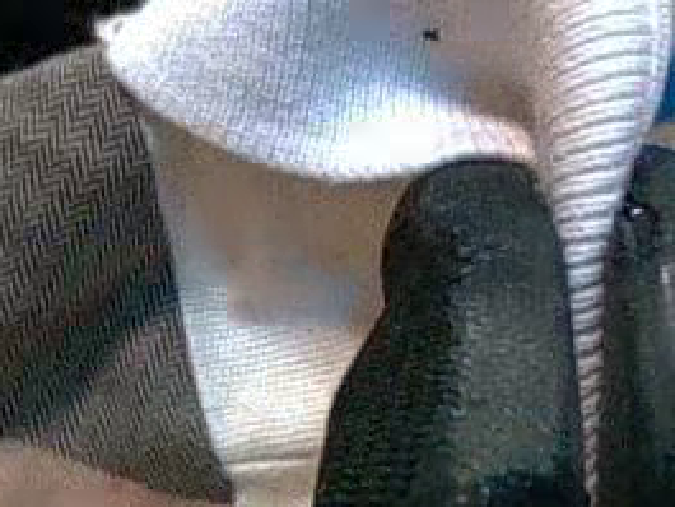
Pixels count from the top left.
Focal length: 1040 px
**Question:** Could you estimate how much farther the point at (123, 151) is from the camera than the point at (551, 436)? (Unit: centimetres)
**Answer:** 4.1 cm

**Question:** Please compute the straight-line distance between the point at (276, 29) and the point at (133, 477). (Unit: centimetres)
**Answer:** 5.3 cm

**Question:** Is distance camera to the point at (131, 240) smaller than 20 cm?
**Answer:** yes

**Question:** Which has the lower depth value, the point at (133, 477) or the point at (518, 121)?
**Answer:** the point at (518, 121)

